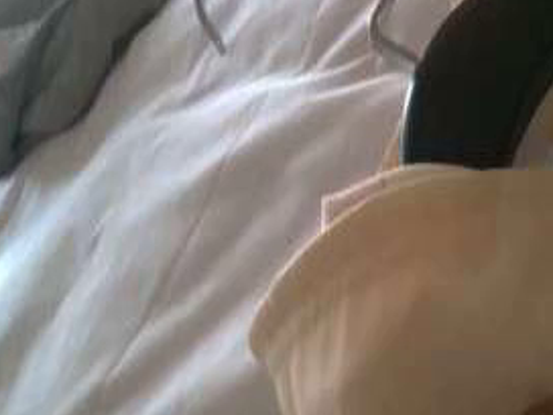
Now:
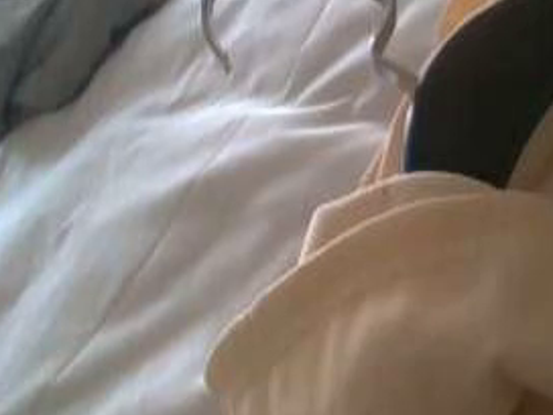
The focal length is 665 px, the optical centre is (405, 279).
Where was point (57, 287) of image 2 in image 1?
[96, 292]
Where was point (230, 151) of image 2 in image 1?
[256, 127]
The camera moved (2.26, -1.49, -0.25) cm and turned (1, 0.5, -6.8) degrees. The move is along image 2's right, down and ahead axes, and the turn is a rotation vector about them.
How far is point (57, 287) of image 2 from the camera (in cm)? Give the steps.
In image 1: (96, 292)
Lens distortion: small
With the camera's turn undone = (96, 292) rotated by (-1, -0.5, 6.8) degrees = (89, 266)
Parallax in x = 89 − 57 = 32 px
Pixels from centre = 89 − 405 = -316 px
Depth = (focal length × move right − pixels from centre × move ahead) ÷ parallax = (665 × 2.26 − (-316) × (-0.25)) ÷ 32 = (1502.9 − 79) ÷ 32 = 1423.9 ÷ 32 = 44.5 cm
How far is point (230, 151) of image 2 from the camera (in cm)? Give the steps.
In image 1: (256, 127)
Lens distortion: small, but non-square pixels can throw off triangulation
Depth by eye ≈ 43.4 cm
